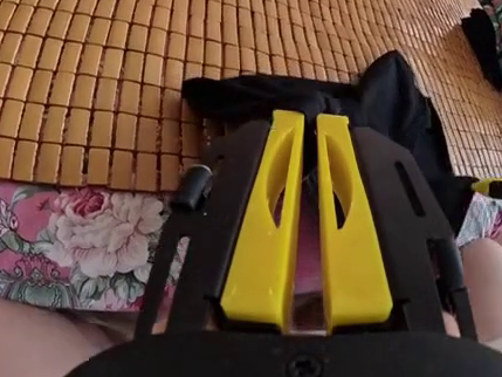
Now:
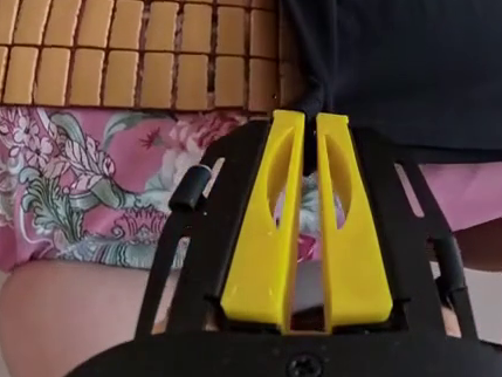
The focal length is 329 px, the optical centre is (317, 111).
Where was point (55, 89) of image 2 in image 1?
out of view
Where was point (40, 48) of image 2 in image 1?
out of view
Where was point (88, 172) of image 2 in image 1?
[0, 225]
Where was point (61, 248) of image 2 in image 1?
out of view
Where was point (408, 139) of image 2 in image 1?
hidden
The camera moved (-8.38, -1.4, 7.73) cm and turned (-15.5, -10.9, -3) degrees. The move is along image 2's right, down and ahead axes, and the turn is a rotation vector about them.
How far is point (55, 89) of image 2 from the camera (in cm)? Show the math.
Match in image 1: out of view, so can't triangulate
Depth by eye ≈ 15.9 cm
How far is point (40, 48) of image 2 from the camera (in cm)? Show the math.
Match in image 1: out of view, so can't triangulate
Depth by eye ≈ 15.9 cm
